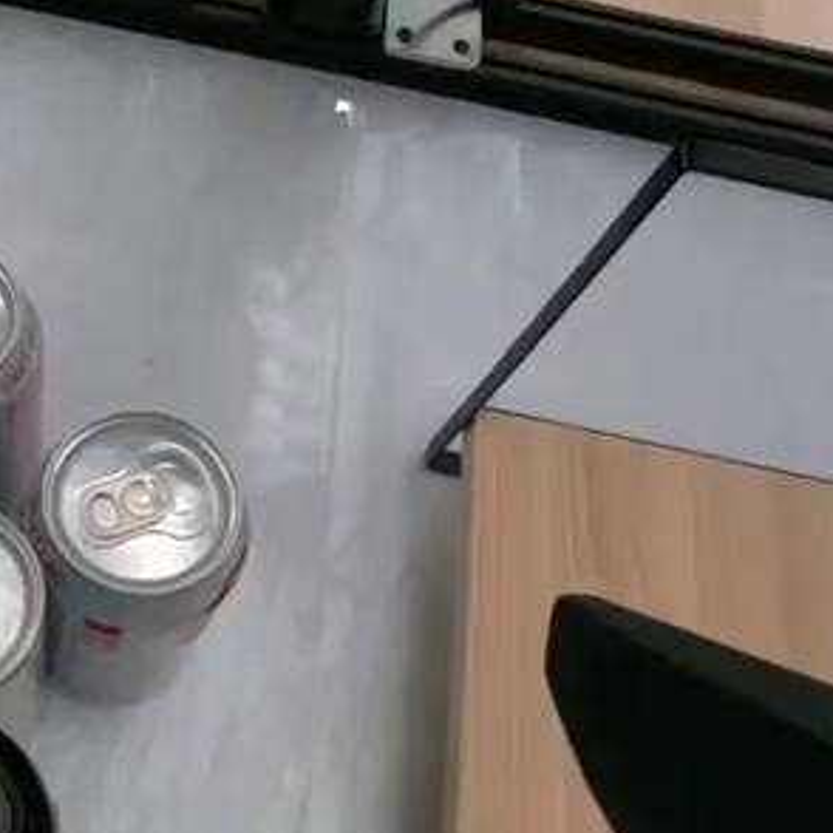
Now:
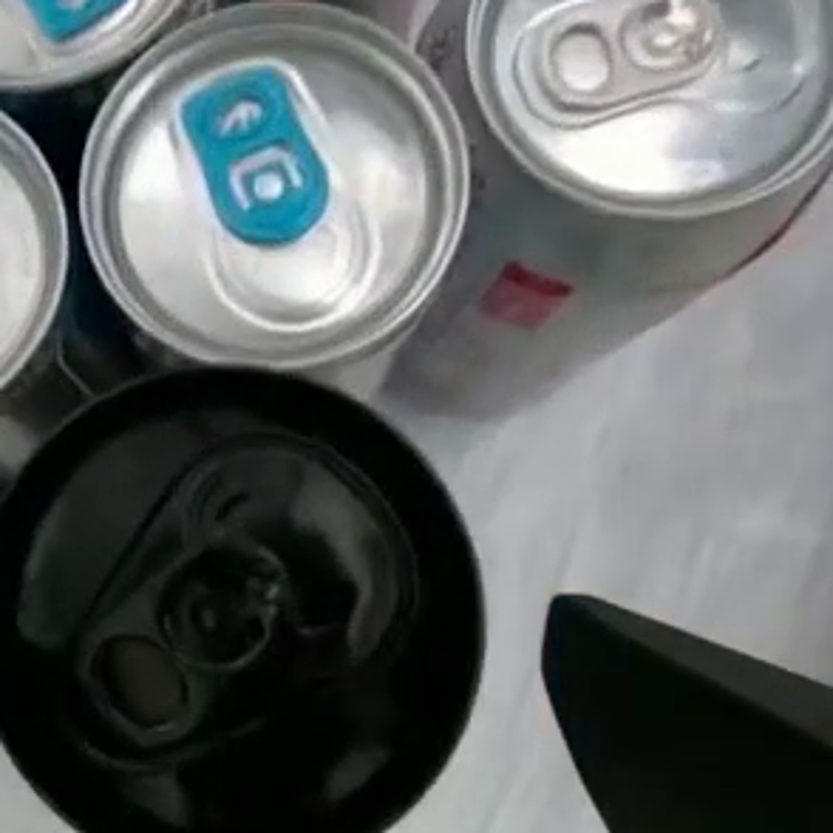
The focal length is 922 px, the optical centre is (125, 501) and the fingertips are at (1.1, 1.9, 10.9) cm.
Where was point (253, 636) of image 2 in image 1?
out of view
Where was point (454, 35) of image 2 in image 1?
[39, 499]
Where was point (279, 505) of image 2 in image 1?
out of view
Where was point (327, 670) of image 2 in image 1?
out of view
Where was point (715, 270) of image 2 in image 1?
[198, 610]
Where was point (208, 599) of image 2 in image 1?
out of view
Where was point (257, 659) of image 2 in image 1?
out of view
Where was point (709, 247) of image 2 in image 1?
[188, 601]
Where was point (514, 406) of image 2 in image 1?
[141, 694]
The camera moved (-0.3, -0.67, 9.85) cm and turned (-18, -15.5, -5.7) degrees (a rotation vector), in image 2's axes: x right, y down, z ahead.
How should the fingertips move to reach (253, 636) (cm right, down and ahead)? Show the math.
Same point in image 1: out of view, so can't triangulate
Depth by eye ~ 10.7 cm
Right of the camera = (x - centre x) * depth / focal length = (253 - 125) * 10.7 / 922 = 1.5 cm
Down from the camera = (y - centre y) * depth / focal length = (636 - 501) * 10.7 / 922 = 1.6 cm
Offset = (right, down, depth) - fingertips = (1.5, 1.6, 10.7) - (1.1, 1.9, 10.9) = (0.4, -0.3, -0.2) cm
If I closed now, would that point be between the fingertips? yes
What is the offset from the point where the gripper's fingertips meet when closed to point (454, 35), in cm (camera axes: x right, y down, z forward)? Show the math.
Same point in image 1: (39, 499)
Lens distortion: small
Corrected for the turn = (39, 499) rotated by (18, 15.5, 5.7) degrees = (310, 200)
Shift in y = 200 - 35 = 165 px
Pixels from centre = 200 - 501 = -301 px
Depth = (focal length * move down - pixels from centre * move ahead) / shift = (922 * (-0.67) - (-301) * 9.85) / 165 = (-617.74 - (-2964.85)) / 165 = 2347.11 / 165 = 14.2 cm
Right of the camera = (x - centre x) * depth / focal length = (454 - 125) * 14.2 / 922 = 5.1 cm
Down from the camera = (y - centre y) * depth / focal length = (35 - 501) * 14.2 / 922 = -7.2 cm
Offset = (right, down, depth) - fingertips = (5.1, -7.2, 14.2) - (1.1, 1.9, 10.9) = (4.0, -9.1, 3.3) cm
If I closed now, would that point be between the fingertips? no
